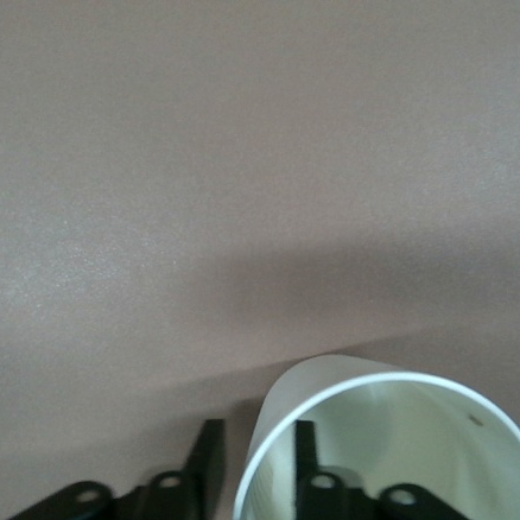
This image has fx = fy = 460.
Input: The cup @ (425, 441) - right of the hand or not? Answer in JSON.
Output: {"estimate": true}
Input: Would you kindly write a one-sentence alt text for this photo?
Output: A robot gripper holds the rim of a pale, round container over a plain greyish surface.
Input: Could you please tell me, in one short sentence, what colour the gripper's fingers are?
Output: The gripper's fingers are black.
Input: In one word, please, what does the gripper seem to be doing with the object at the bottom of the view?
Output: Grasping
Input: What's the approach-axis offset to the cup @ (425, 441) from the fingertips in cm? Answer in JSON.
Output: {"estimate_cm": 1.4}
